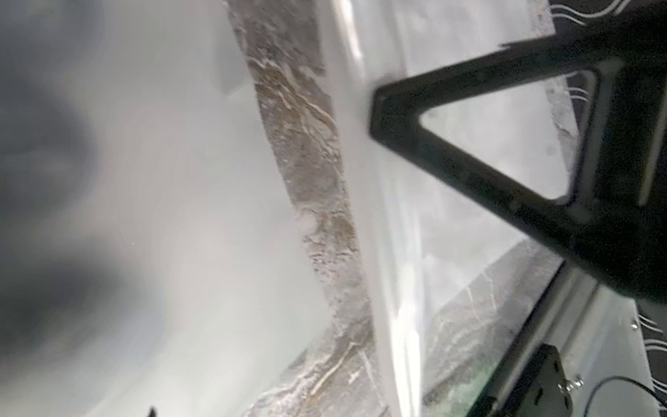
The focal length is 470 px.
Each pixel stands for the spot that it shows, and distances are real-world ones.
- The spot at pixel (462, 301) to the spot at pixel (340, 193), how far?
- 13.4 centimeters.
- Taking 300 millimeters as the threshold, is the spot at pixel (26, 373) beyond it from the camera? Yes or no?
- No.
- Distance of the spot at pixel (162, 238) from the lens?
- 18.0 centimeters.
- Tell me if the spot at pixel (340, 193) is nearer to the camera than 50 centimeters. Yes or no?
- Yes.
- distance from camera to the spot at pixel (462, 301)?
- 33.2 centimeters.
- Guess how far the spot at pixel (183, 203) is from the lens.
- 18.6 centimeters.
